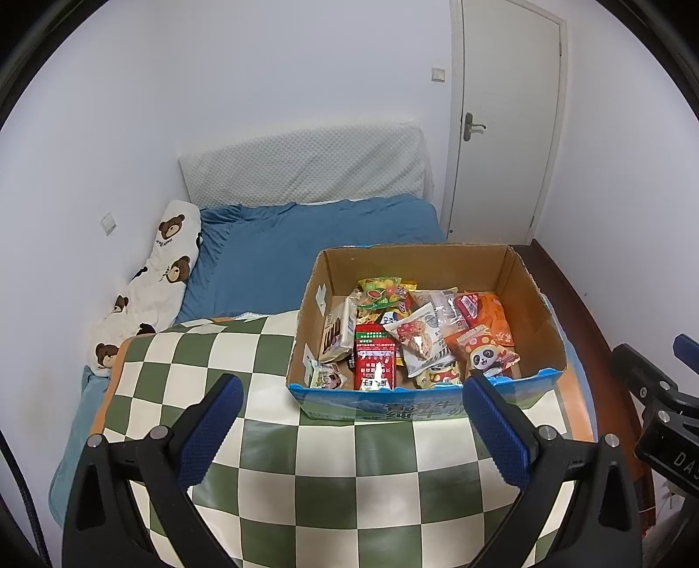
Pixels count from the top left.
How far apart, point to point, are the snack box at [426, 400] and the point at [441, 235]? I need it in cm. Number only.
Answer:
112.6
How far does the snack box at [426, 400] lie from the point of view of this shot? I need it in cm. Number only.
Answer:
27.0
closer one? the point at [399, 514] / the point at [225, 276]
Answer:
point at [399, 514]
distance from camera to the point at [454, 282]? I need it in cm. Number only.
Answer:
46.5
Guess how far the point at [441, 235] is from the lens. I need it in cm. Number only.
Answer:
125.5
